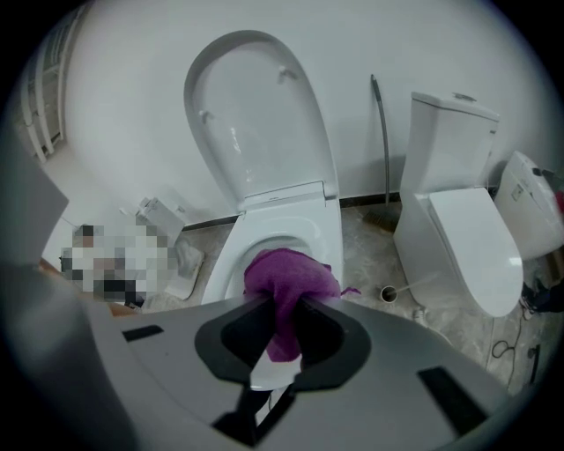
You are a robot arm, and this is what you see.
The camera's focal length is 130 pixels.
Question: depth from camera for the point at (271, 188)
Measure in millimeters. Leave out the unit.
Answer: 487

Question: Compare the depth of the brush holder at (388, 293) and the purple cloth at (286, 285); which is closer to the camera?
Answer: purple cloth

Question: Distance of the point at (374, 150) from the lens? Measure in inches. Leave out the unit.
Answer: 23.7

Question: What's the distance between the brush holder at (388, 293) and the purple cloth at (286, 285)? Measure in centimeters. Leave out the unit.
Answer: 71.2

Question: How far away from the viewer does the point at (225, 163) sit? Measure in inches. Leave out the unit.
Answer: 17.2

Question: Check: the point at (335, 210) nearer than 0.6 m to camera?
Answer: yes

